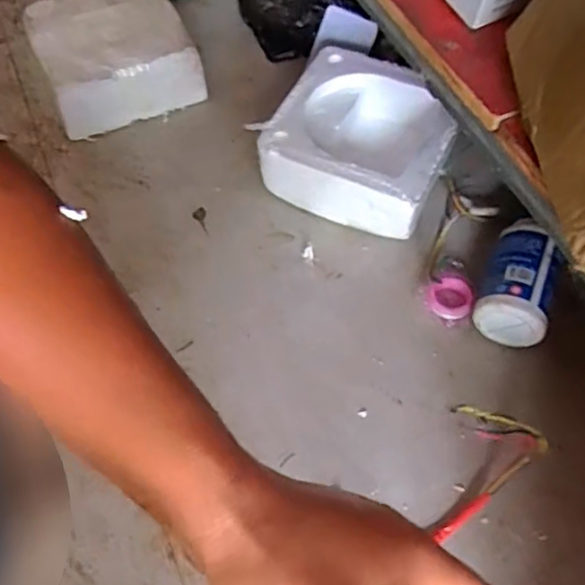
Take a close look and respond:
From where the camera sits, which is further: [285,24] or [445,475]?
[285,24]

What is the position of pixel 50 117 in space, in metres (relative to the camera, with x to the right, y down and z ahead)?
(-0.317, -0.229, 0.814)

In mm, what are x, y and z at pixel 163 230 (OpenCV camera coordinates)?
(-146, -71, 705)

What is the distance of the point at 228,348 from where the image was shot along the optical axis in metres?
0.63

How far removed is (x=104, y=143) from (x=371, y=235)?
355 millimetres

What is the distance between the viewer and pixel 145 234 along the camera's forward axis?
27.49 inches

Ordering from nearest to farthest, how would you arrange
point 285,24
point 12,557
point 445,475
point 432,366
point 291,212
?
point 12,557 < point 445,475 < point 432,366 < point 291,212 < point 285,24

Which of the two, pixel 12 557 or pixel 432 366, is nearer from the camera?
pixel 12 557

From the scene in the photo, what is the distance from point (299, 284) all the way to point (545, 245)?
0.26 m

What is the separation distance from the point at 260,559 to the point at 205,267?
516 millimetres

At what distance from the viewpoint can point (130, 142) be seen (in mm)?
777

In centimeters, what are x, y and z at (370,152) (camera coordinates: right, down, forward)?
(9.4, -16.9, 74.8)

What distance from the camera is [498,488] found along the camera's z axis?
56.1 cm

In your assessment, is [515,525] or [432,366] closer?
[515,525]

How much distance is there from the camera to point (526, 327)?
61.2 centimetres

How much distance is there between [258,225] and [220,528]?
0.54 m

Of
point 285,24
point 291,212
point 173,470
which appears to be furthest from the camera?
point 285,24

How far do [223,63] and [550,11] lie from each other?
0.56 m

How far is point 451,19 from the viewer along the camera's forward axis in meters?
0.46

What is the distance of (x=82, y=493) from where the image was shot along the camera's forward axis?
0.56 m

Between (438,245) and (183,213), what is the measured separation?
29.7 centimetres

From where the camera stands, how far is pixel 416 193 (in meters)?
0.65

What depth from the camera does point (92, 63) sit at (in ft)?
2.40
